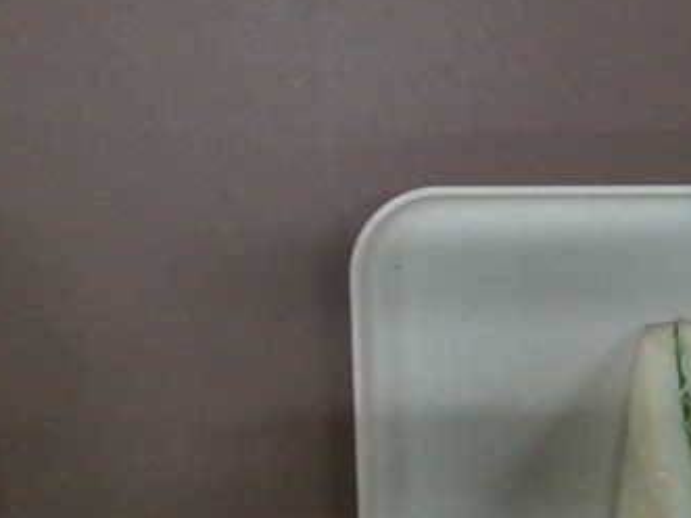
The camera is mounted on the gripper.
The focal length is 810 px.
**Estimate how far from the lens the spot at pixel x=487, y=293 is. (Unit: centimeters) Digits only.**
31.5

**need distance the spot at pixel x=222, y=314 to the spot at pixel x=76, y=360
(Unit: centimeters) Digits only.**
6.3

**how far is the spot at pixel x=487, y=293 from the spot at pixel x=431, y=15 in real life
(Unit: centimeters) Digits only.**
10.7

